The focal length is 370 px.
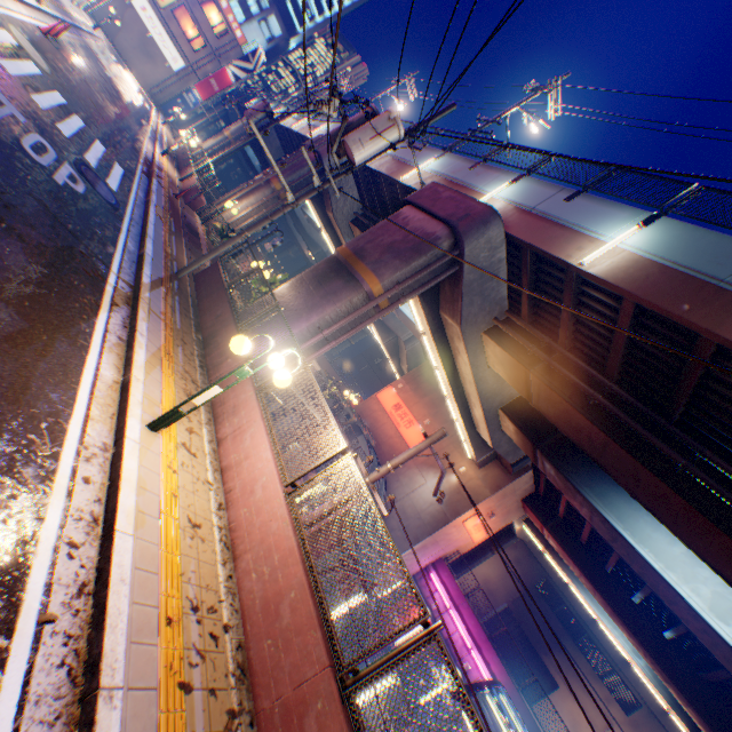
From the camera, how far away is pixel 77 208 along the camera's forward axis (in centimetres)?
794

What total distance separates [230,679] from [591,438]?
35.1ft

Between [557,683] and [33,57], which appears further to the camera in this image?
[557,683]

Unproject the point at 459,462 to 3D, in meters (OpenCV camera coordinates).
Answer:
(6.31, 6.54, 24.77)

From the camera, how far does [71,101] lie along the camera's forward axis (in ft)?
40.3

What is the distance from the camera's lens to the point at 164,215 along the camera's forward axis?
548 inches

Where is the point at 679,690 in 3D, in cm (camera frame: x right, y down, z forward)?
(1496, 1545, 1744)

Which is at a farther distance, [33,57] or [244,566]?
[33,57]

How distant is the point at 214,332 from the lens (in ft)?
31.7

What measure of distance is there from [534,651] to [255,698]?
45975mm

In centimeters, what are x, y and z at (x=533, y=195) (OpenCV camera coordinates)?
(558, -570, 1220)

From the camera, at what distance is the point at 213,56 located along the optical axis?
137 feet

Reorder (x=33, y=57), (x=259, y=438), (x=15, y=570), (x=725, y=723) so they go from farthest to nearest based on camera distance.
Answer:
(x=725, y=723) → (x=33, y=57) → (x=259, y=438) → (x=15, y=570)

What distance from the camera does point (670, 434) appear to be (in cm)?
920

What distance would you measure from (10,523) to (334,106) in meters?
10.8

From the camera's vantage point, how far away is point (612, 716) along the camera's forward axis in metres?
31.7

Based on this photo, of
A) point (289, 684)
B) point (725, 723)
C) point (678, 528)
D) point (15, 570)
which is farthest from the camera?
point (725, 723)

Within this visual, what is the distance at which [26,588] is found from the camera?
9.82 ft

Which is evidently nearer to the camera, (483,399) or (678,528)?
(678,528)

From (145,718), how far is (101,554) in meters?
1.49

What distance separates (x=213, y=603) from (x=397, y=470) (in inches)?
883

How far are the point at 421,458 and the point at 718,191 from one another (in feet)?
67.8

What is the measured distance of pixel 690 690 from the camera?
56.9ft
